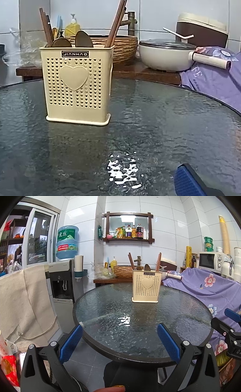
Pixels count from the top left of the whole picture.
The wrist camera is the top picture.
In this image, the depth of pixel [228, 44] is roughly 133.5 cm.
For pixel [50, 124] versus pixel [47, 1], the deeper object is pixel [47, 1].
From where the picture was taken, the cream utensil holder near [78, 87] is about 43.9 cm away.
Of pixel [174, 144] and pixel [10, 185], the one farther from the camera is pixel [174, 144].
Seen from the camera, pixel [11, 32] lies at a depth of 105.0 cm.
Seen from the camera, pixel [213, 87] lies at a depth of 89.6 cm.
